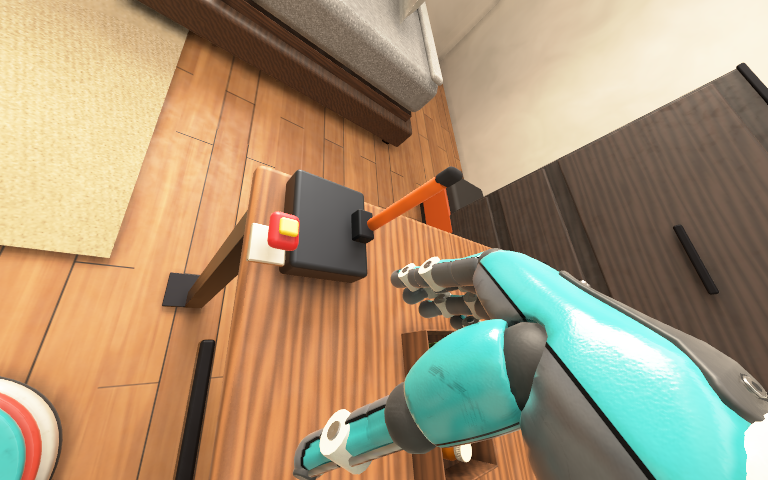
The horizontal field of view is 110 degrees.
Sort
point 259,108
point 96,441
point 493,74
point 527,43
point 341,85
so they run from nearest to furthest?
point 96,441
point 259,108
point 341,85
point 527,43
point 493,74

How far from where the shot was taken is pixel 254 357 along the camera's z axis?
13.30 inches

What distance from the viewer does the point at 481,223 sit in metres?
1.55

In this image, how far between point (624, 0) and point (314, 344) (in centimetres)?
298.5

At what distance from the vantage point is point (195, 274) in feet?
3.15

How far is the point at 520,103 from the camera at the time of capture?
2.38 m

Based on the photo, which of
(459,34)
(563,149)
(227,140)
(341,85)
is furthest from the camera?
(459,34)

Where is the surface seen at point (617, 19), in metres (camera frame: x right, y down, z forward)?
(1.648, -1.557, 1.933)

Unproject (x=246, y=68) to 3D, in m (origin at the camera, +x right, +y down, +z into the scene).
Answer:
(-0.713, -0.889, 1.420)

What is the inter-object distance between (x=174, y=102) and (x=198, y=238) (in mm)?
595

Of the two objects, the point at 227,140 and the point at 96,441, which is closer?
the point at 96,441

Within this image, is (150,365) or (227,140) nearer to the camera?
(150,365)

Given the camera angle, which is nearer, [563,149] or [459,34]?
[563,149]

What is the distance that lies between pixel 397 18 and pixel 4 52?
1.63 m

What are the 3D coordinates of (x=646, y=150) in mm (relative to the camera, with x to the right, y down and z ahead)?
(1014, -346, 1058)

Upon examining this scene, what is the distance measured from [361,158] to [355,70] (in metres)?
0.48

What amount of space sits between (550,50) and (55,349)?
329.3 centimetres

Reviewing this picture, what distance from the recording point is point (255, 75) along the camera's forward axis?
1443 mm

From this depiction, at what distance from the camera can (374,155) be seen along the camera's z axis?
6.147 ft

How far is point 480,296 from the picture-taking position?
0.233 ft

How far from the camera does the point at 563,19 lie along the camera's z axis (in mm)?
2241

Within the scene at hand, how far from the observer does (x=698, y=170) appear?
0.94 meters

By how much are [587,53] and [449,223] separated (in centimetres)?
172.5
